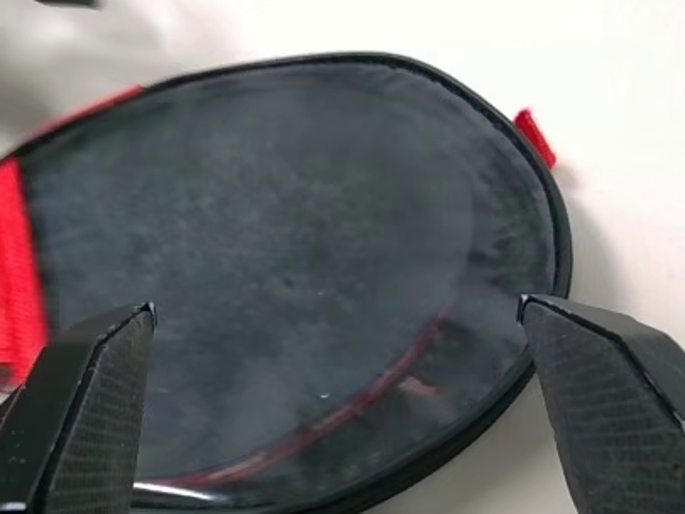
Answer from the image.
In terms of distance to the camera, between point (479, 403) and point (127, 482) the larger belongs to point (479, 403).
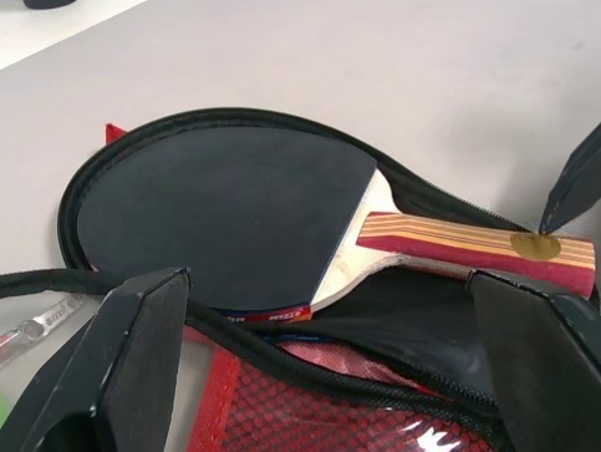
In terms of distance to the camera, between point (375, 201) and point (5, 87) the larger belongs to point (5, 87).
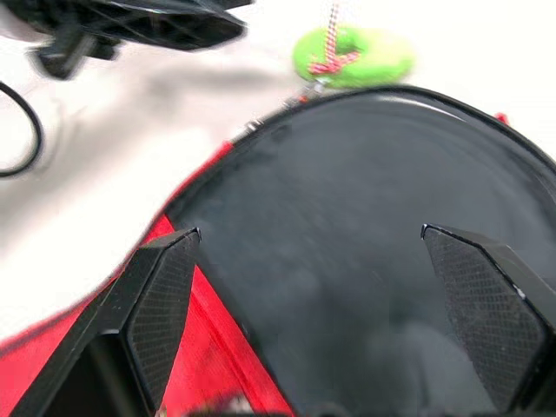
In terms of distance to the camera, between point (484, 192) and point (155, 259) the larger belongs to point (484, 192).
